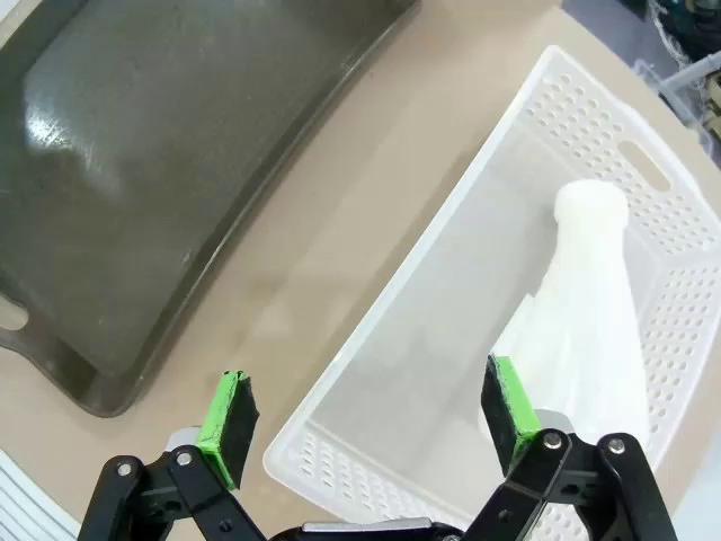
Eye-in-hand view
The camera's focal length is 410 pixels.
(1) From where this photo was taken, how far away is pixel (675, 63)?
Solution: 137.2 centimetres
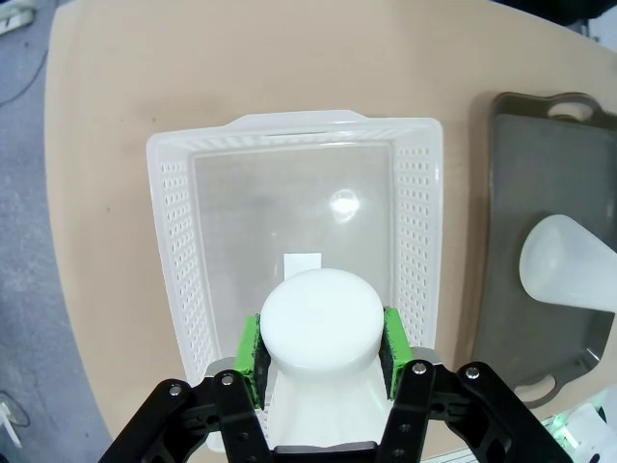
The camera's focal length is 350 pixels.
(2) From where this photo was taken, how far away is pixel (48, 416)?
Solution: 126.2 centimetres
